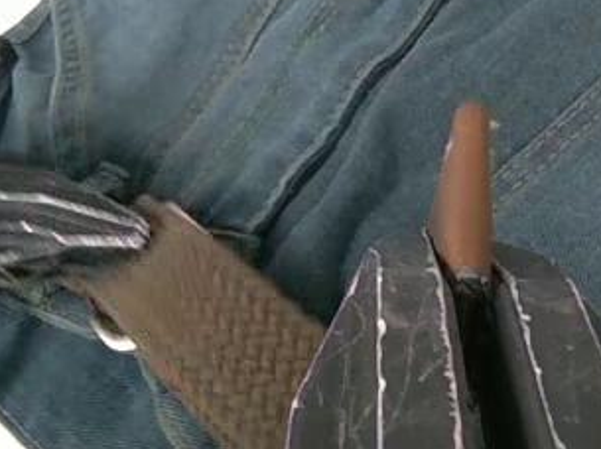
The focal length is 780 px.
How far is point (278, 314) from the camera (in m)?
0.189
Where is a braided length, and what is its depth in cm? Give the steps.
Position in the image: (217, 329)
Edges: (172, 389), (280, 293)
Apparent size = sqrt((280 - 172)^2 + (389 - 293)^2) = 144 px
Real size: about 3.3 cm
Distance from the camera = focal length * real size / apparent size = 780 * 3.3 / 144 = 17.9 cm
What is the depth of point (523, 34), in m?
0.234
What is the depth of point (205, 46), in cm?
30.0
